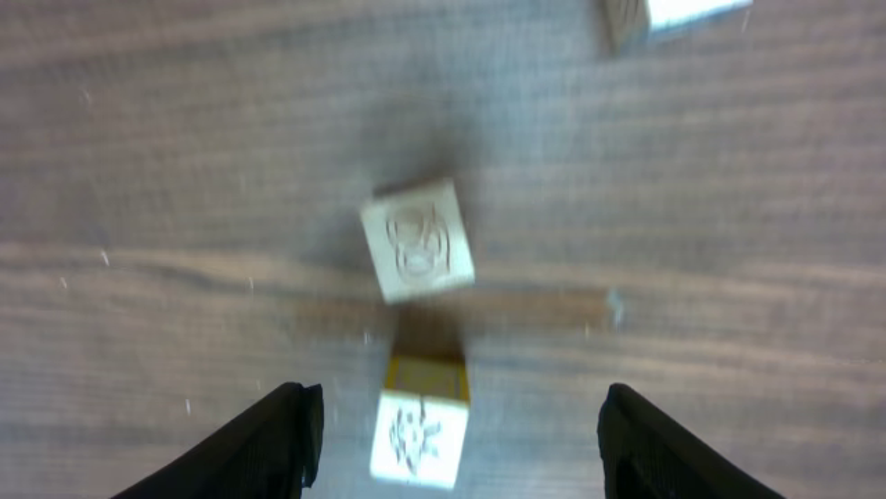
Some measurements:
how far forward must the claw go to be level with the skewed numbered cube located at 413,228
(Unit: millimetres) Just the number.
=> 52
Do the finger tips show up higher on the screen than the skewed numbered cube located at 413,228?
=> no
